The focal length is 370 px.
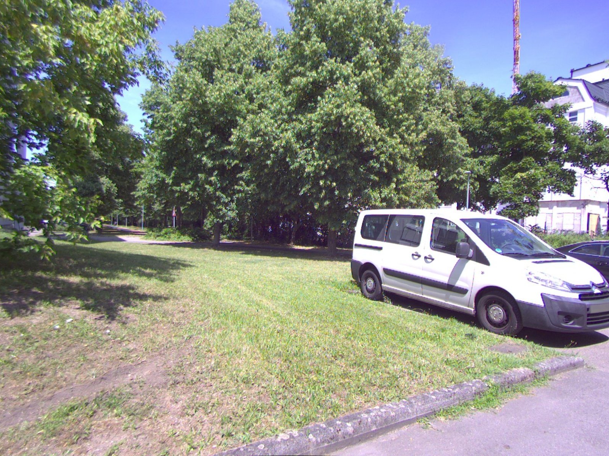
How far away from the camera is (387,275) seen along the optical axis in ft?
25.1

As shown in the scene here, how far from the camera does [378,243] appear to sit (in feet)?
26.1

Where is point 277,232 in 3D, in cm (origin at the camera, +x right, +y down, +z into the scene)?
(-250, 42, 3469)

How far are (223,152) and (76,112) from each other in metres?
15.4

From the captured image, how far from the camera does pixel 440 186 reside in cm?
2417

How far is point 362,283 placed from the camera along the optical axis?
847cm

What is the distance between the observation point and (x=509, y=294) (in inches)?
212

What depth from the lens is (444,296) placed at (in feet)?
21.1

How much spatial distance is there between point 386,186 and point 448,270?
8545 mm

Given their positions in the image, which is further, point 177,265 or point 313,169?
point 313,169

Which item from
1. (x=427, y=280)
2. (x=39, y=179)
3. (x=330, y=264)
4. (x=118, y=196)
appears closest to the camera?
(x=39, y=179)

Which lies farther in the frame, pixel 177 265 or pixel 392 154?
pixel 392 154

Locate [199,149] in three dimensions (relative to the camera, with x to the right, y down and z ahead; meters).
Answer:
(-5.22, -3.78, 18.53)

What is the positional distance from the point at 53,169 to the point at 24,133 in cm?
96

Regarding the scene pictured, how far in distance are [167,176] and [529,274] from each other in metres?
18.1

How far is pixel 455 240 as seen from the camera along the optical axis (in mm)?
7429

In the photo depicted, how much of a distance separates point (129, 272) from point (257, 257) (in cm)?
883

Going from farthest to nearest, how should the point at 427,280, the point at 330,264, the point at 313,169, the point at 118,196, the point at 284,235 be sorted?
the point at 118,196, the point at 284,235, the point at 313,169, the point at 330,264, the point at 427,280

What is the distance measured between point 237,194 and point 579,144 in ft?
59.0

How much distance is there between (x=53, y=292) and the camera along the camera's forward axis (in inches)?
173

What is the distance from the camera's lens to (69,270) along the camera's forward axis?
5.63 metres

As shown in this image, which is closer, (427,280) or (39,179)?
(39,179)

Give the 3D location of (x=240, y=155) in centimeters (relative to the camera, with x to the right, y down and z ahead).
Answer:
(-322, -350, 1888)
